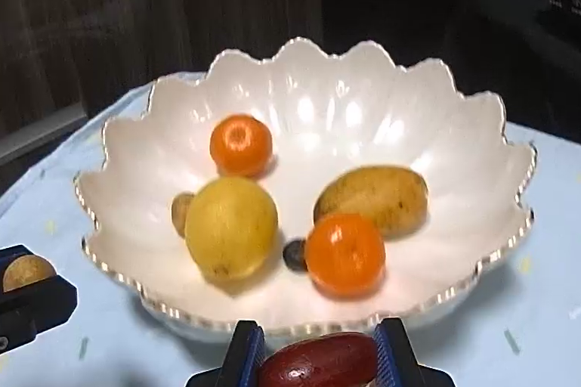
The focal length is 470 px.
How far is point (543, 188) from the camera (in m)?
0.34
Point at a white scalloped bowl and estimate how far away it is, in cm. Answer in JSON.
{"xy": [333, 114], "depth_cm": 38.0}
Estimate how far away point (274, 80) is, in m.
0.38
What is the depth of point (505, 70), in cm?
50.2
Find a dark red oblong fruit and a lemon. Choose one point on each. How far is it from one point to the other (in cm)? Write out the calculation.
Dark red oblong fruit: pixel (308, 377), depth: about 10.2 cm
Lemon: pixel (233, 213), depth: about 25.1 cm
Offset across the image: about 5.7 cm
Depth offset = 25.1 - 10.2 = 14.9 cm
Distance = sqrt(offset across the image^2 + depth offset^2) = sqrt(5.7^2 + 14.9^2) = 16.0 cm
